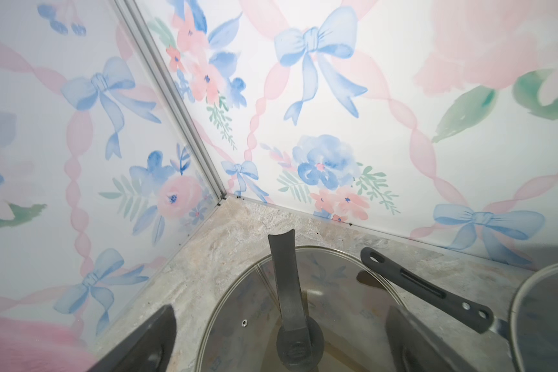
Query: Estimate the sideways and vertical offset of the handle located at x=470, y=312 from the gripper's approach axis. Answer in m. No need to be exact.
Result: 0.24 meters right and 0.17 meters down
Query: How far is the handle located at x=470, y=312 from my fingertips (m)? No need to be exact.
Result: about 0.32 meters
